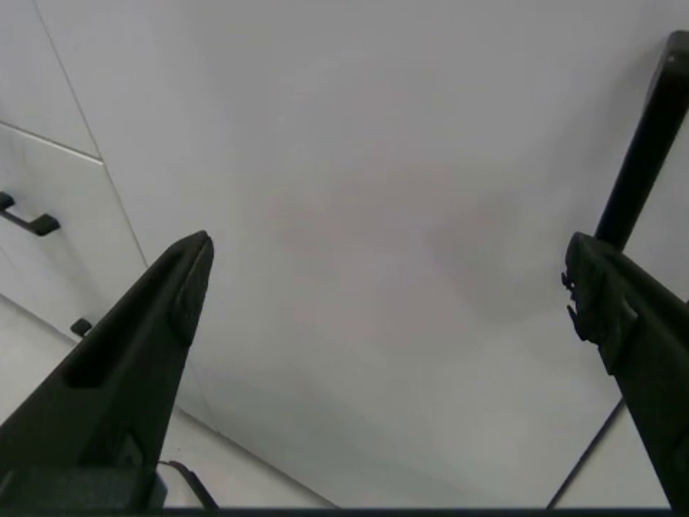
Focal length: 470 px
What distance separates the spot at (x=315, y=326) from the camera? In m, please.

0.329 m.

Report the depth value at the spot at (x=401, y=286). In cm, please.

25.4 cm.

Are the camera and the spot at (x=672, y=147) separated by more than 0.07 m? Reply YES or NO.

YES.

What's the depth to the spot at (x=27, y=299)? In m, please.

0.777 m.

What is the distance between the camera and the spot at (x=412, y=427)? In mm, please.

346 mm.

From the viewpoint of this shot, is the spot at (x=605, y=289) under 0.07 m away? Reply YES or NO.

NO.

